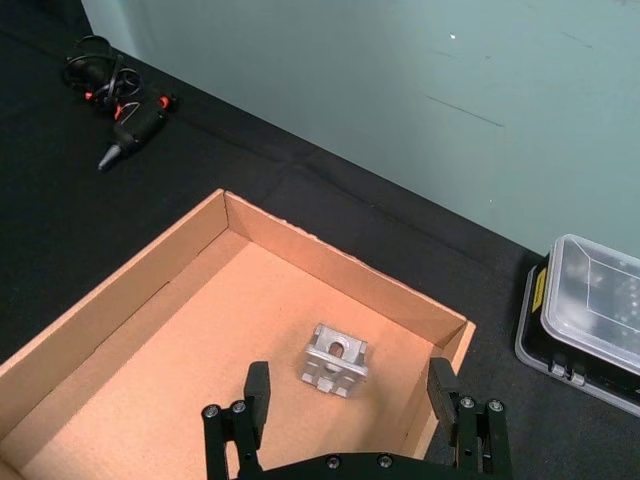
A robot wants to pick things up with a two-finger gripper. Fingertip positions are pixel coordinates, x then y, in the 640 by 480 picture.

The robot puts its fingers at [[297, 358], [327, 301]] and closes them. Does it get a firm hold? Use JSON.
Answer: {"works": false, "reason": "finger_hits_object"}

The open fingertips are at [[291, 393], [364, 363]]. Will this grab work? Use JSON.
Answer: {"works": true}

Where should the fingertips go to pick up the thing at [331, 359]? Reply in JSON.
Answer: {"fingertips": [[302, 342], [356, 422]]}

